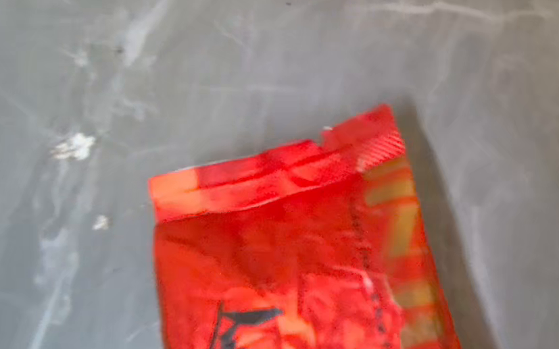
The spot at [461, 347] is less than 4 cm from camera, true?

nope

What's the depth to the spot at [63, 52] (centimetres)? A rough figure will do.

roughly 14 cm

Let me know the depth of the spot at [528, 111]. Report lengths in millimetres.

roughly 104 mm

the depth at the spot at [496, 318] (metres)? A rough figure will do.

roughly 0.10 m

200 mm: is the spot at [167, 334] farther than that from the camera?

nope

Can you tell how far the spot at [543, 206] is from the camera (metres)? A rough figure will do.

roughly 0.10 m

